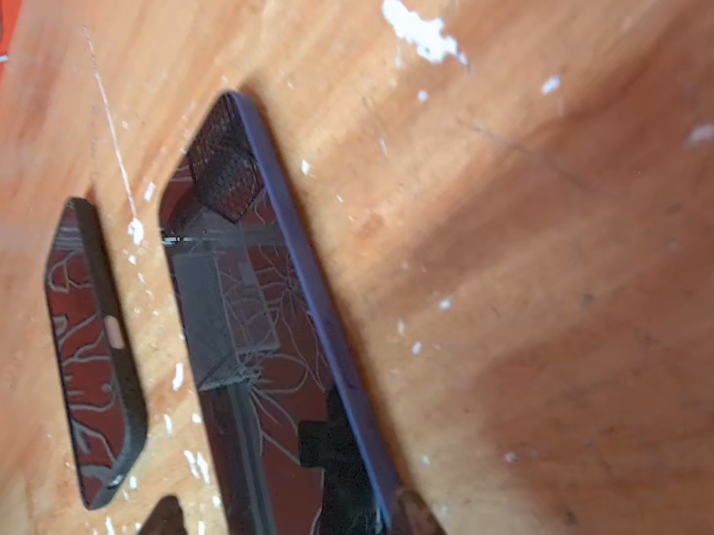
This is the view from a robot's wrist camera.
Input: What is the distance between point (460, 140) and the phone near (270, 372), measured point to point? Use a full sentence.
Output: The phone near (270, 372) lies at a distance from point (460, 140) of about 81 mm.
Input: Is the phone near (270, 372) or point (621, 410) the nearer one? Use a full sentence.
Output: From the camera's viewpoint, the closer of the phone near (270, 372) and point (621, 410) is point (621, 410).
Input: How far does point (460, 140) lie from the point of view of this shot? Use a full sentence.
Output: The z-distance from the camera to point (460, 140) is 119 mm.
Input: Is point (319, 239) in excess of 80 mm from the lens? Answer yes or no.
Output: Yes.
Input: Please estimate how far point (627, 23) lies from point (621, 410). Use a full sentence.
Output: The distance separating point (627, 23) and point (621, 410) is roughly 62 mm.
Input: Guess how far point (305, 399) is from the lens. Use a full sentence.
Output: Point (305, 399) sits 143 mm from the camera.
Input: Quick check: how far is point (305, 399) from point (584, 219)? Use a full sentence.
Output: Point (584, 219) lies at a distance from point (305, 399) of about 80 mm.
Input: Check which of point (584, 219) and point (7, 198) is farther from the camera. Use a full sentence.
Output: Between point (584, 219) and point (7, 198), the greater distance from the camera belongs to point (7, 198).
